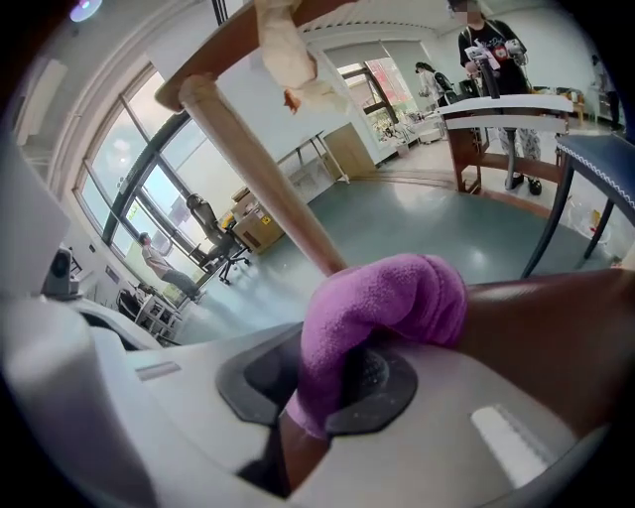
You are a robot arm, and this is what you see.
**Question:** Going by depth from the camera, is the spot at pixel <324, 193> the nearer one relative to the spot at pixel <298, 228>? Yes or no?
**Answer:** no

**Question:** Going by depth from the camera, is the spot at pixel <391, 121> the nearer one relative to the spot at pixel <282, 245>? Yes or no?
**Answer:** no

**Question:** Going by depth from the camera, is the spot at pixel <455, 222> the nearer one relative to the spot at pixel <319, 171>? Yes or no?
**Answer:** yes

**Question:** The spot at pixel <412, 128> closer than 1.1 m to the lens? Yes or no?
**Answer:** no

